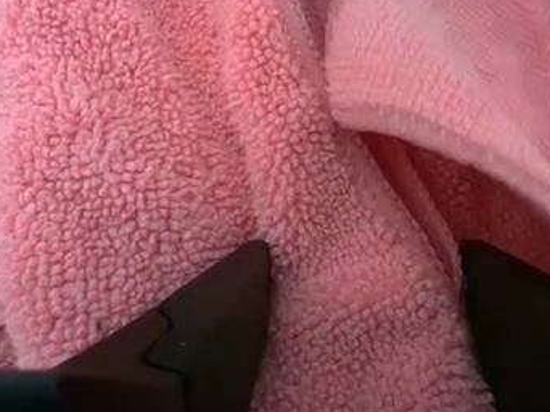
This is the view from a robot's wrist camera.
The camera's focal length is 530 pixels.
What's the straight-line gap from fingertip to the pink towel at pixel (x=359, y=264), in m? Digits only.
0.012
